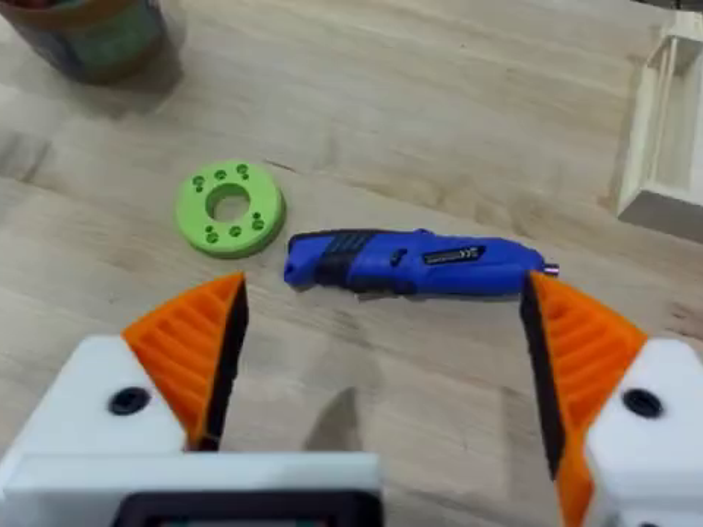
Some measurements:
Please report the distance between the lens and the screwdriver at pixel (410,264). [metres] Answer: Roughly 0.41 m.
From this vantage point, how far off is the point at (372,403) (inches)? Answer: Roughly 16 in.
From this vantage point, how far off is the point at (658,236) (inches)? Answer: Roughly 18 in.
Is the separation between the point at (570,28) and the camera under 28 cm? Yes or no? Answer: No.
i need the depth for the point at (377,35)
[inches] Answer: Roughly 22 in.
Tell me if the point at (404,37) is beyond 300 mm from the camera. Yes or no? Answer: Yes.
